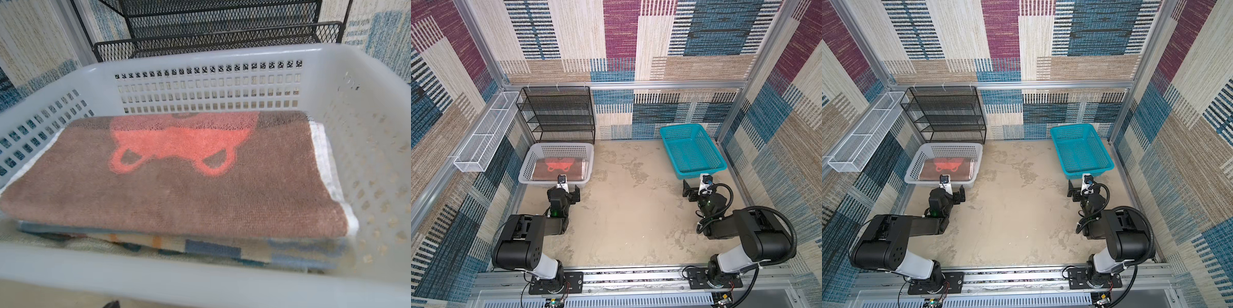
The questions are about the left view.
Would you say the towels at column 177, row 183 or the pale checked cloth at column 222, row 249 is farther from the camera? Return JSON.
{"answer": "towels"}

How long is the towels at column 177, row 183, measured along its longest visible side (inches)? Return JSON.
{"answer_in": 10.5}

